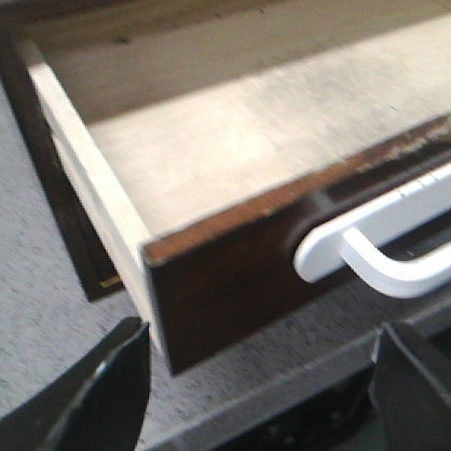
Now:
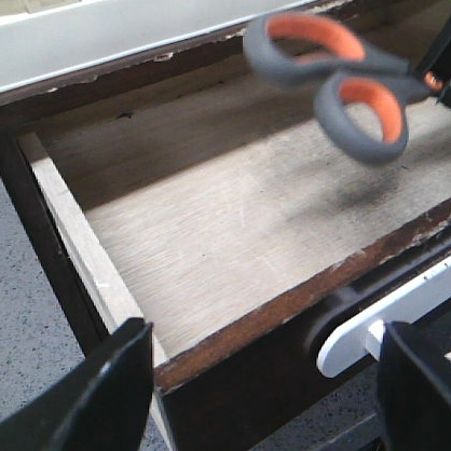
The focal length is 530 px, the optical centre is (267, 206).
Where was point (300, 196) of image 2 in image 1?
[290, 128]
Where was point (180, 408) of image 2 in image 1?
[168, 283]
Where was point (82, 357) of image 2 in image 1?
[73, 277]
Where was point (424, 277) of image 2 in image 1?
[401, 194]
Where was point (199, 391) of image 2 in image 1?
[183, 270]
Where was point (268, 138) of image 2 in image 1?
[262, 72]
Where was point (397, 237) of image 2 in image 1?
[377, 151]
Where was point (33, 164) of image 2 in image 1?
[31, 69]
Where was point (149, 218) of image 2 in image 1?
[143, 138]
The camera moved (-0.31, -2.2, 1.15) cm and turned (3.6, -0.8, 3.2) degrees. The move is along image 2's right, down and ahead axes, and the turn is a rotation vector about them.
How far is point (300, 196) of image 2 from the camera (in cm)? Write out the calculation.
Same point in image 1: (290, 128)
Lens distortion: small
Without the rotation = (290, 128) rotated by (-3.6, 0.8, -3.2) degrees = (294, 160)
Disparity in y = 160 − 196 = -36 px
Pixels from centre = 160 − 206 = -46 px
Depth = (focal length × move down − pixels from centre × move ahead) ÷ disparity = (530 × (-2.2) − (-46) × 1.15) ÷ (-36) = (-1166 − (-52.9)) ÷ (-36) = -1113.1 ÷ (-36) = 30.9 cm
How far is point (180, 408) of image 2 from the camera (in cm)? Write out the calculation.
Same point in image 1: (168, 283)
Lens distortion: small
Without the rotation = (168, 283) rotated by (-3.6, 0.8, -3.2) degrees = (180, 322)
Disparity in y = 322 − 408 = -86 px
Pixels from centre = 322 − 206 = 116 px
Depth = (focal length × move down − pixels from centre × move ahead) ÷ disparity = (530 × (-2.2) − 116 × 1.15) ÷ (-86) = (-1166 − 133.4) ÷ (-86) = -1299.4 ÷ (-86) = 15.1 cm
